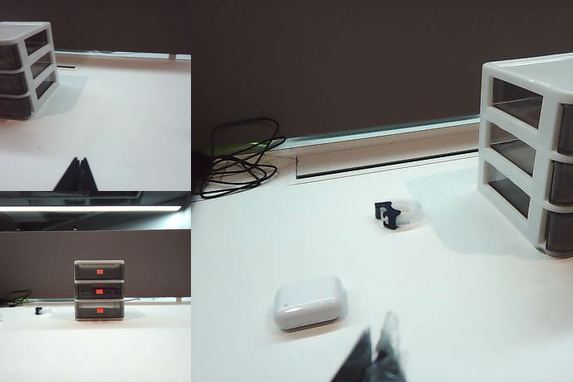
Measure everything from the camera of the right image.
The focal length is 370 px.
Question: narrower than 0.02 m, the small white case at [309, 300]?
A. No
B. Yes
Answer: A

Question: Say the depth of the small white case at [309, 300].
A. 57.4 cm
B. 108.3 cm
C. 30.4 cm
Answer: C

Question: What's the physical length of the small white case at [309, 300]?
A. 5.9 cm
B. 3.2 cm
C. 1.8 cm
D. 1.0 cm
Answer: A

